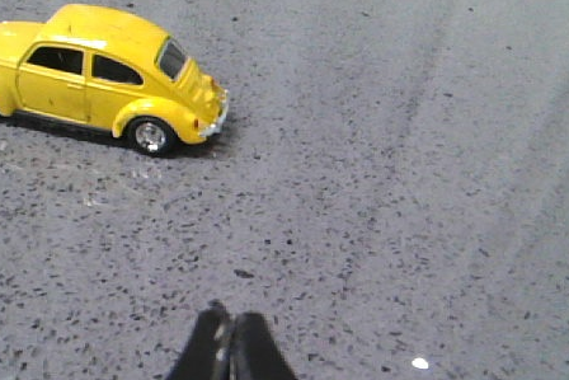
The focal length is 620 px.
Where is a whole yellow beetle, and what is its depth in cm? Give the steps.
Location: (84, 78)
Edge pixels: (76, 124), (101, 6)
Apparent size = √((101 − 76)² + (124 − 6)²) = 121 px
Real size ≈ 4.7 cm
Distance = focal length × real size ÷ apparent size = 620 × 4.7 ÷ 121 = 24.1 cm
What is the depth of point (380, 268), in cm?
20.5
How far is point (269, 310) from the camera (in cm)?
18.4
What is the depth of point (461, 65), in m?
0.35
